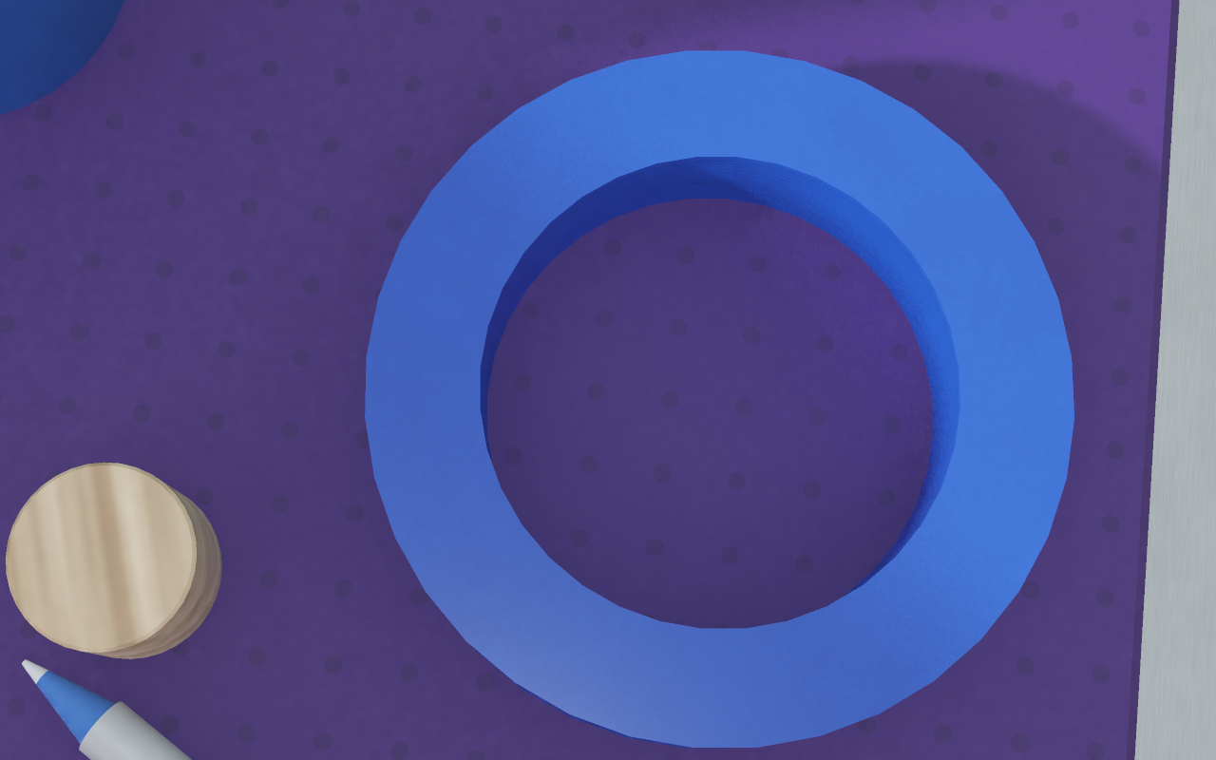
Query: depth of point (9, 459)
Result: Roughly 324 mm
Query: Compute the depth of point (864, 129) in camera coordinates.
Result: Roughly 312 mm
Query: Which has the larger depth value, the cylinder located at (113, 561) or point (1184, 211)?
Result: Point (1184, 211)
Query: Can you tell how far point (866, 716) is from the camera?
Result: Roughly 295 mm
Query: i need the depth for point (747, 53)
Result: Roughly 314 mm
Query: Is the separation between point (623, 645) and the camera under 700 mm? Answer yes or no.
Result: Yes
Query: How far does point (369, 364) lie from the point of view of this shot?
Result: Roughly 304 mm
